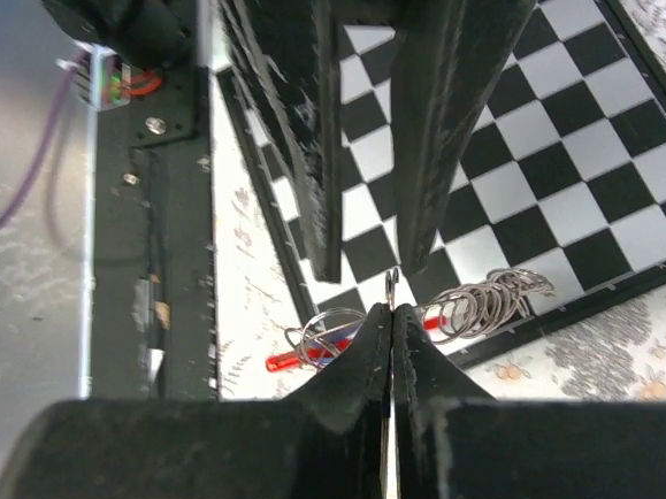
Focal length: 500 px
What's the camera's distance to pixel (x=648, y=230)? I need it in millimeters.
Roughly 311 mm from the viewpoint.

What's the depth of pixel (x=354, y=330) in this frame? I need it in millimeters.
About 366 mm from the camera.

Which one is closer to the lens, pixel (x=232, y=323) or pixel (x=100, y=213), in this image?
Pixel (x=232, y=323) sits closer.

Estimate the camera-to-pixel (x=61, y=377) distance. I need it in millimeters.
Estimated at 466 mm.

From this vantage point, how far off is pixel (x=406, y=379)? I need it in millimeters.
87 mm or so.

